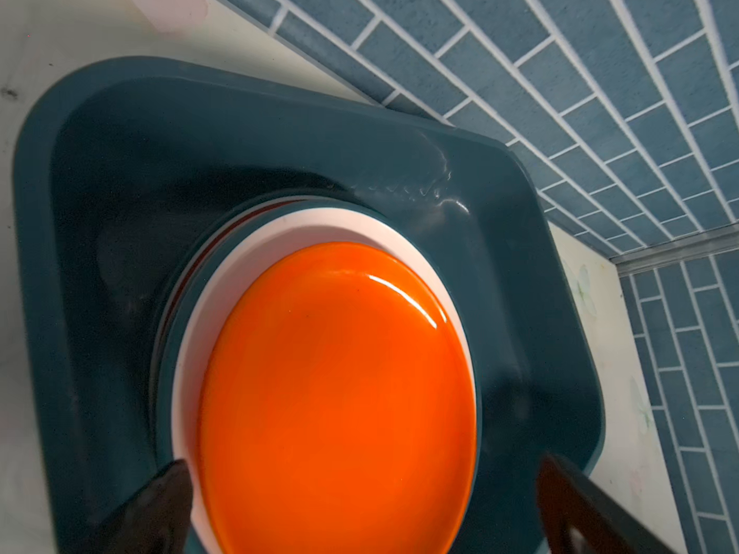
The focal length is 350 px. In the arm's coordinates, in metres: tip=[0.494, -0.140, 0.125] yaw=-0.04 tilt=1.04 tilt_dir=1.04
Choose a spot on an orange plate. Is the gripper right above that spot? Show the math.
Orange plate: at (336, 417)
Where the gripper would land: (261, 459)
Offset right in the image ~ 0.037 m
Offset up in the image ~ 0.015 m
Image right, in the arm's axes = (cos(yaw), sin(yaw)) = (cos(-0.04), sin(-0.04)) = (0.999, -0.040)
Image up, in the arm's axes = (-sin(yaw), cos(yaw)) = (0.040, 0.999)
Move = offset right * image right + offset up * image up = 0.037 * (0.999, -0.040) + 0.015 * (0.040, 0.999) = (0.038, 0.014) m
New position = tip + move = (0.494, -0.140) + (0.038, 0.014) = (0.532, -0.126) m
Length of the move = sqrt(0.038**2 + 0.014**2) = 0.040 m
Lined up (within 0.02 m)? 0.040 >= 0.02, so no
